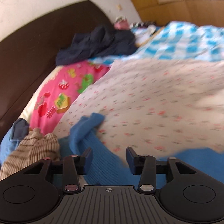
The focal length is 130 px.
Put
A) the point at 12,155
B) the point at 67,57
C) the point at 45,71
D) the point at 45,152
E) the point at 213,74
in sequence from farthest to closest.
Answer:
the point at 45,71
the point at 67,57
the point at 213,74
the point at 12,155
the point at 45,152

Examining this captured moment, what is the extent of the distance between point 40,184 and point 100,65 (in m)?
0.650

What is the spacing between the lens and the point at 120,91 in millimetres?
415

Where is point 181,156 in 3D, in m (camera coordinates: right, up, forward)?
(0.120, -0.075, 0.189)

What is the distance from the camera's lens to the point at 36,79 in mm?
712

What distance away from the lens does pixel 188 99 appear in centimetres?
27.0

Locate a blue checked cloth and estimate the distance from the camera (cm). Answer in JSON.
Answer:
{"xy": [186, 39], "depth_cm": 53.1}

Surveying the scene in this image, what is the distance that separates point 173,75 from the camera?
37.3 centimetres

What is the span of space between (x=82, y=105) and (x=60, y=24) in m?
0.792

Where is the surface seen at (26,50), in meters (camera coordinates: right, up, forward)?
(-0.566, 0.418, 0.644)

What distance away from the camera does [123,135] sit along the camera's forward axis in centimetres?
28.7

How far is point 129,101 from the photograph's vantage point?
1.218 ft

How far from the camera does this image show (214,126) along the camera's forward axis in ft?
0.662

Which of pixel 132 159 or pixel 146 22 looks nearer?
pixel 132 159

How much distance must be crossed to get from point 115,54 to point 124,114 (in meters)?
0.444

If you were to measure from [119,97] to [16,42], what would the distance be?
0.817m

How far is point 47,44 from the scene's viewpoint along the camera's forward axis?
2.419 ft

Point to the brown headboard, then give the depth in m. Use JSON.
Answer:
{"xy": [14, 60], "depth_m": 0.600}

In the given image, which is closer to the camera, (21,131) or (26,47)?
(21,131)
